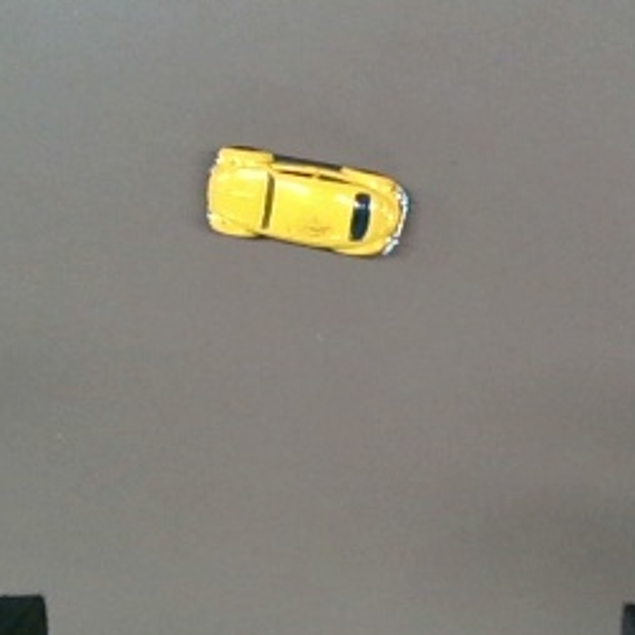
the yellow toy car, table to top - 3.8 centimetres.
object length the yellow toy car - 10.7 centimetres.
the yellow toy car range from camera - 51.8 centimetres.
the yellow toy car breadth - 4.3 centimetres.
